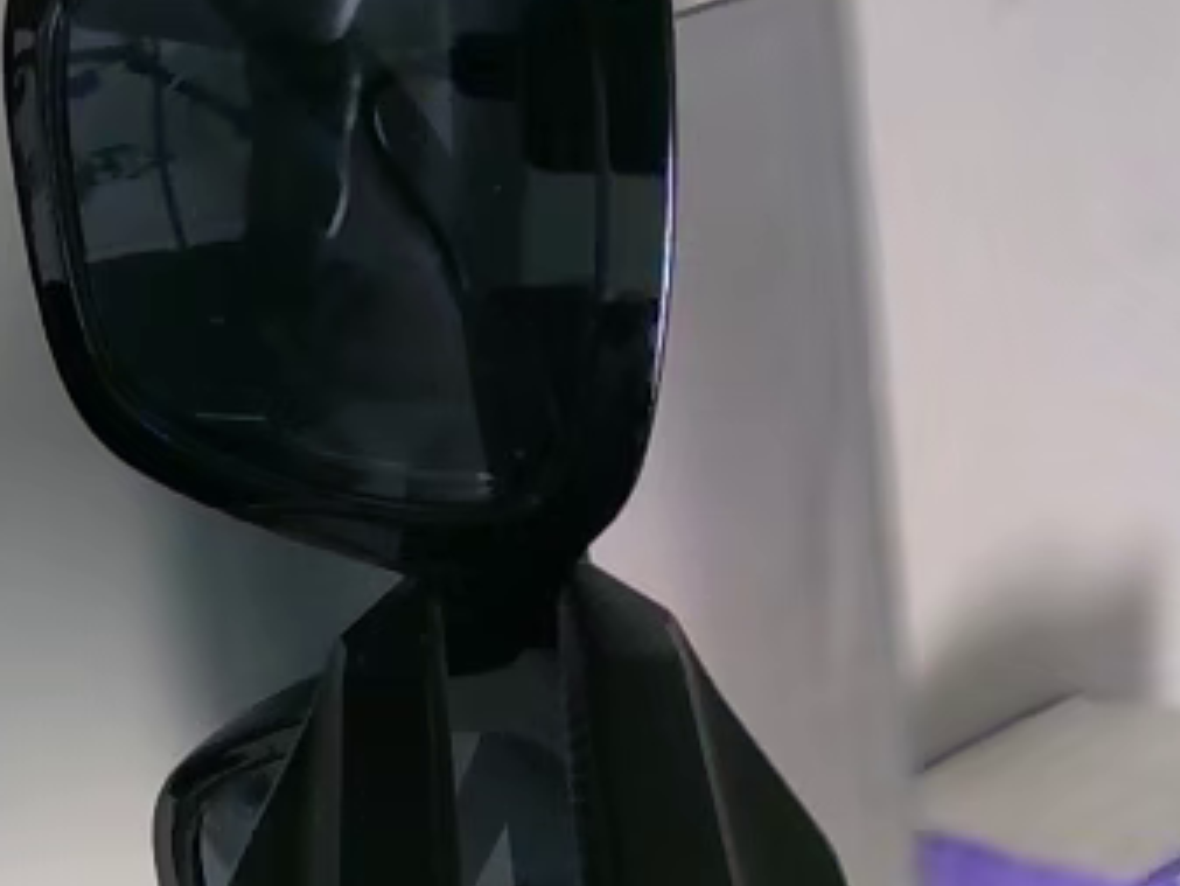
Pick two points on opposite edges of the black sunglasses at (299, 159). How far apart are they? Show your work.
Actual size ≈ 6.0 cm
Opposite edges: (14, 185), (674, 127)
Size in pixels = √((674 − 14)² + (185 − 127)²) = 663 px
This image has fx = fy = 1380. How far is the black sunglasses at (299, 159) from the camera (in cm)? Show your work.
Distance = focal length × actual size ÷ size in pixels = 1380 × 6.0 ÷ 663 = 12.5 cm
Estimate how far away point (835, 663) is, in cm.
24.6
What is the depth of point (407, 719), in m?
0.11
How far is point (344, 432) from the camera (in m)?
0.13
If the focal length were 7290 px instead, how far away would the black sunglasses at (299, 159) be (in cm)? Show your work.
Distance = focal length × actual size ÷ size in pixels = 7290 × 6.0 ÷ 663 = 66.0 cm
